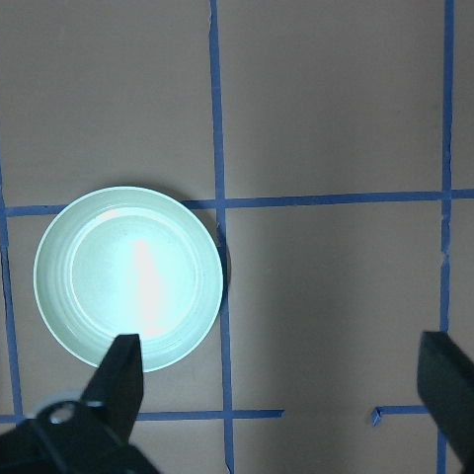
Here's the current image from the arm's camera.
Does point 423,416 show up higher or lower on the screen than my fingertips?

In the photo, point 423,416 appears lower than the fingertips.

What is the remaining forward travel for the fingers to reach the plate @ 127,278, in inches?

About 12.9 in.

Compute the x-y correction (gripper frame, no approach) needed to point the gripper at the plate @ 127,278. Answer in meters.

You'd move 0.146 m to the left and 0.078 m down.

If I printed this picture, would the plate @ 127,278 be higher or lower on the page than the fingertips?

The plate @ 127,278 is higher in the picture.

